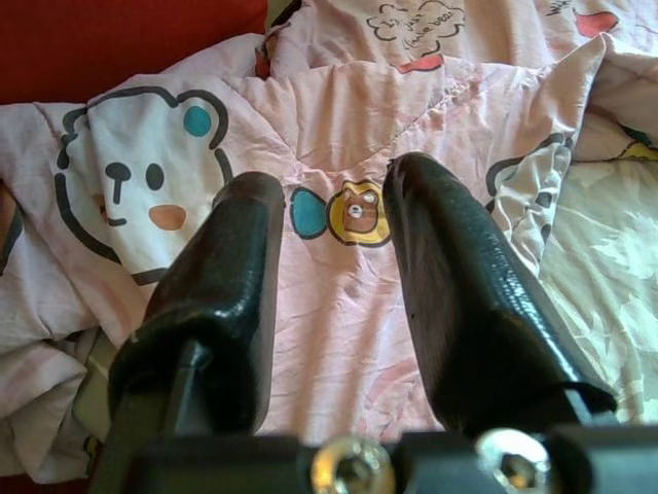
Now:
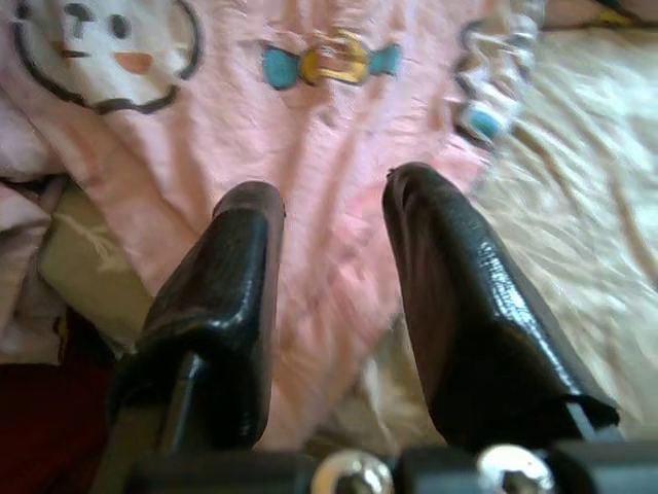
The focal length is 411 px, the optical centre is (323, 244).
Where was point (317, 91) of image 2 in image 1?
[343, 247]
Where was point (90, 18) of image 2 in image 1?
[128, 176]
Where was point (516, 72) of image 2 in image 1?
[540, 228]
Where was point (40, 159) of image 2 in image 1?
[78, 319]
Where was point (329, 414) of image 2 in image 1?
out of view
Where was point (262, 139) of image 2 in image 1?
[287, 301]
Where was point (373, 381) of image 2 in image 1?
out of view
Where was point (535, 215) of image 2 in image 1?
hidden
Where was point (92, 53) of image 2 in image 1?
[129, 217]
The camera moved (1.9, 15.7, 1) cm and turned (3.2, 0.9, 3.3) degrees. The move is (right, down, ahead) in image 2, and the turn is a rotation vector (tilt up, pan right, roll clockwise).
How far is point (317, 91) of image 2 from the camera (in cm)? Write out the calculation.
Match in image 1: (343, 247)
Lens distortion: small
With the camera's turn undone = (343, 247) rotated by (-3.2, -0.9, -3.3) degrees = (337, 269)
Disparity in y = 269 - 91 = 178 px
Pixels from centre = 269 - 244 = 25 px
Depth = (focal length × move down - pixels from centre × move ahead) / disparity = (411 × 15.7 - 25 × 1) / 178 = (6452.7 - 25) / 178 = 6427.7 / 178 = 36.1 cm
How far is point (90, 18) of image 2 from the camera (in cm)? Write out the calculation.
Match in image 1: (128, 176)
Lens distortion: small
With the camera's turn undone = (128, 176) rotated by (-3.2, -0.9, -3.3) degrees = (118, 210)
Disparity in y = 210 - 18 = 192 px
Pixels from centre = 210 - 244 = -34 px
Depth = (focal length × move down - pixels from centre × move ahead) / disparity = (411 × 15.7 - (-34) × 1) / 192 = (6452.7 - (-34)) / 192 = 6486.7 / 192 = 33.8 cm
